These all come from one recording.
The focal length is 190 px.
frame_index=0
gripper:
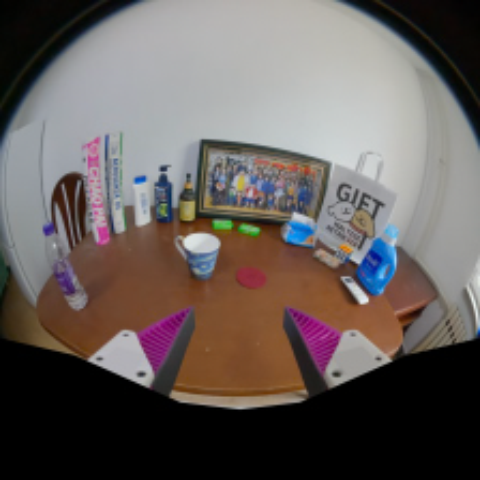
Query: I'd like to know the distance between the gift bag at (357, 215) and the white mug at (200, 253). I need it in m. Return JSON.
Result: {"value_m": 0.595}
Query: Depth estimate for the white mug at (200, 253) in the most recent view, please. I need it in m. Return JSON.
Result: {"value_m": 0.431}
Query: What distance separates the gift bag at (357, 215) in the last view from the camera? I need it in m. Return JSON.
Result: {"value_m": 0.627}
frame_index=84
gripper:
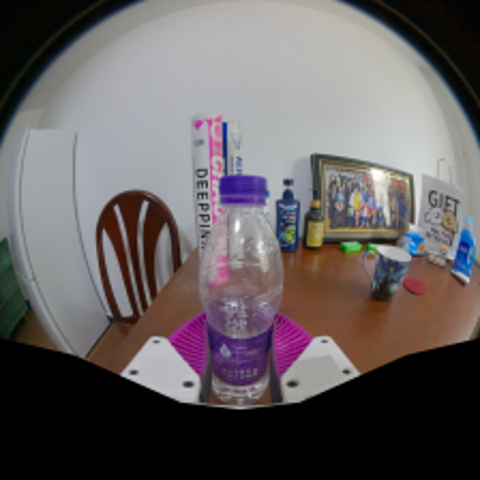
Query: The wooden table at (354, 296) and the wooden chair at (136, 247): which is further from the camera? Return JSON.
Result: {"value": "wooden chair"}
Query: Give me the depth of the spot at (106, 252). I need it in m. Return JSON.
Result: {"value_m": 0.838}
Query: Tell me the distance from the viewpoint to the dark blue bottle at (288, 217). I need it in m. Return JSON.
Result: {"value_m": 0.577}
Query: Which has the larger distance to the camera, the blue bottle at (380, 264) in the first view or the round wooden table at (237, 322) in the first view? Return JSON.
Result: {"value": "blue bottle"}
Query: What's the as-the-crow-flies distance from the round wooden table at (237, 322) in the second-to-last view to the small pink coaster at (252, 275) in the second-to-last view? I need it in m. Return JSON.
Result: {"value_m": 0.174}
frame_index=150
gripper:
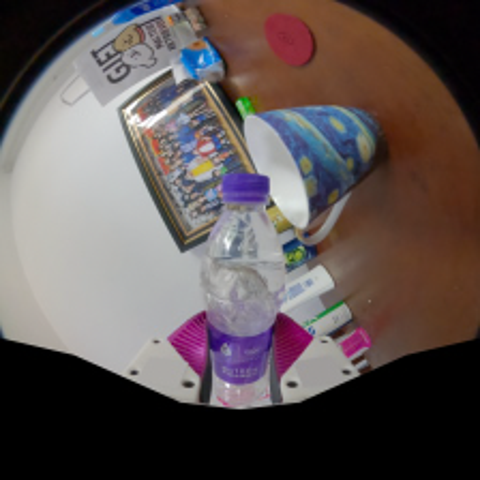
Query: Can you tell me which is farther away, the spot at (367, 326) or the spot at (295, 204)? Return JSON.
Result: {"value": "spot at (367, 326)"}
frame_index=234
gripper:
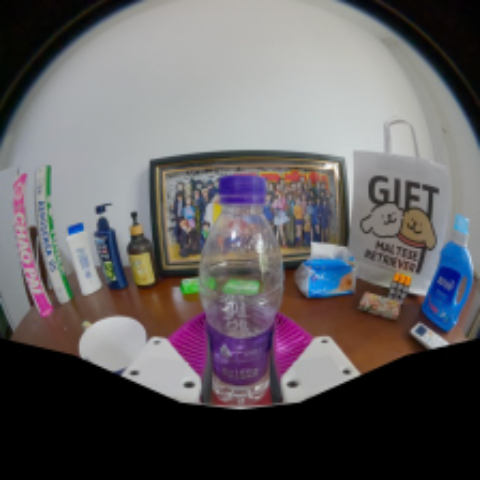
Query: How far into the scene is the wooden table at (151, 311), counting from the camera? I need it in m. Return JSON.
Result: {"value_m": 0.357}
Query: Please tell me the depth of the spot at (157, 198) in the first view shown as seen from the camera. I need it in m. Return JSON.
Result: {"value_m": 0.684}
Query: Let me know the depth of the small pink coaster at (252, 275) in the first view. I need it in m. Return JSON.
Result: {"value_m": 0.547}
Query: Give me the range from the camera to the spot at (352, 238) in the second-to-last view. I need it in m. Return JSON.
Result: {"value_m": 0.256}
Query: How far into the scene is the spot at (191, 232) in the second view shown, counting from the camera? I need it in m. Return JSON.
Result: {"value_m": 0.792}
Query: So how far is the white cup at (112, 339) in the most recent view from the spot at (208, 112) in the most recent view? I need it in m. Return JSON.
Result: {"value_m": 0.623}
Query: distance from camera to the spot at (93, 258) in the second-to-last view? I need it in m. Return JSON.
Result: {"value_m": 0.597}
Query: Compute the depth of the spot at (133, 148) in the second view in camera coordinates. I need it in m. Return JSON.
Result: {"value_m": 0.683}
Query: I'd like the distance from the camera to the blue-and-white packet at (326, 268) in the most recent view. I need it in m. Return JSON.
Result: {"value_m": 0.387}
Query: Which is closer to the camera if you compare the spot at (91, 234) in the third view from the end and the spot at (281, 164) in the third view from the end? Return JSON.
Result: {"value": "spot at (281, 164) in the third view from the end"}
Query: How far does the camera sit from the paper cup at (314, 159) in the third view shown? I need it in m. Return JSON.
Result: {"value_m": 0.090}
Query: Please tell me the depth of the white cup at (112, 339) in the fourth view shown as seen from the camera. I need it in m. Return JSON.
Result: {"value_m": 0.161}
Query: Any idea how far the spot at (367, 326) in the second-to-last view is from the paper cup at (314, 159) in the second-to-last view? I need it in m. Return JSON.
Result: {"value_m": 0.385}
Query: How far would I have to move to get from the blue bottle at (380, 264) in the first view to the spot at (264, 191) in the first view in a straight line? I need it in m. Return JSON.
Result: {"value_m": 0.568}
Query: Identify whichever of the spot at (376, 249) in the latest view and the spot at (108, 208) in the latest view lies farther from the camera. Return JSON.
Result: {"value": "spot at (108, 208) in the latest view"}
